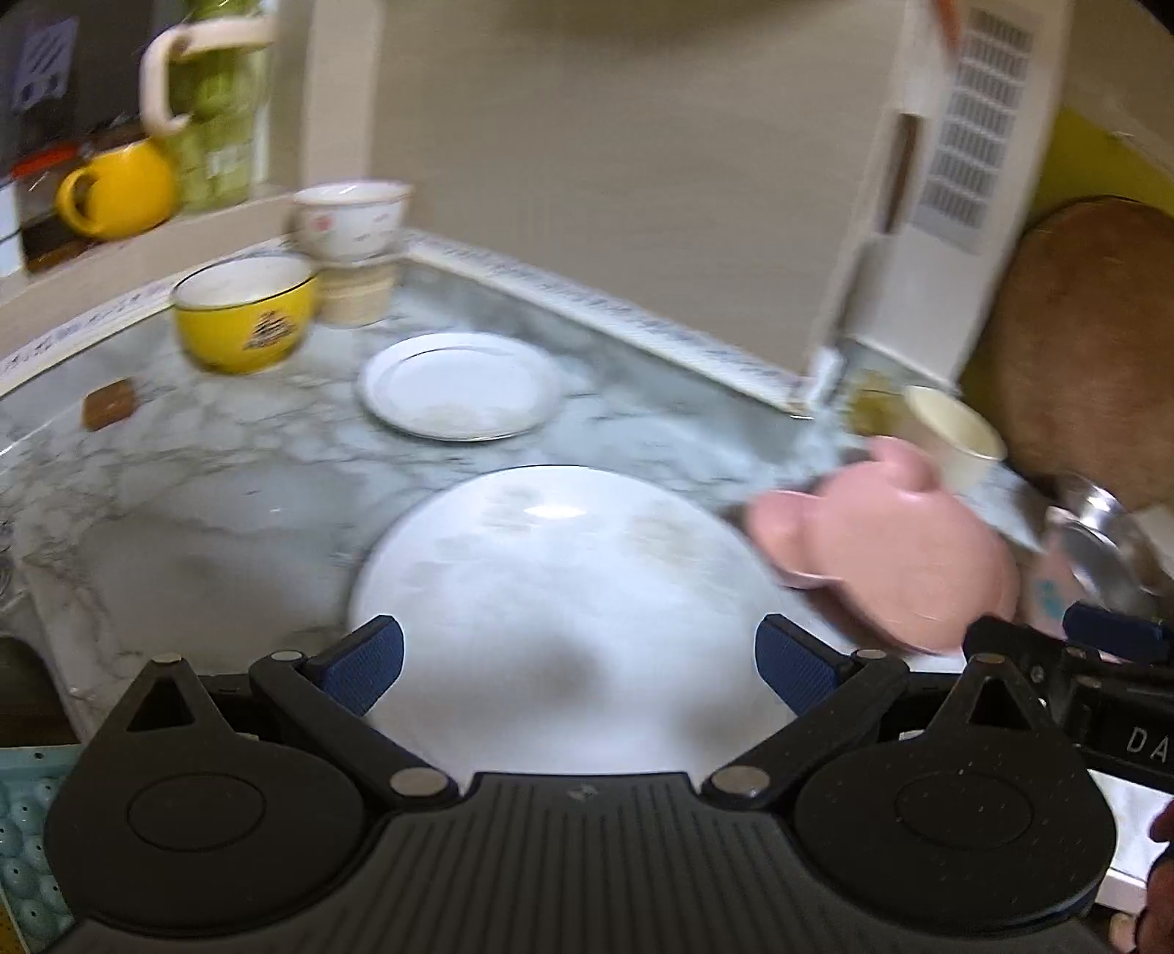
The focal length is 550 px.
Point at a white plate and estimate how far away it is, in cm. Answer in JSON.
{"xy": [434, 385], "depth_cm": 41.4}
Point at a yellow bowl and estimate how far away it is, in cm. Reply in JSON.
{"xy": [242, 312], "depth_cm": 33.7}
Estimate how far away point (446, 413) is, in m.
0.39
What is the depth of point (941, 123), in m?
0.37
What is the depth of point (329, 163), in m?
0.45
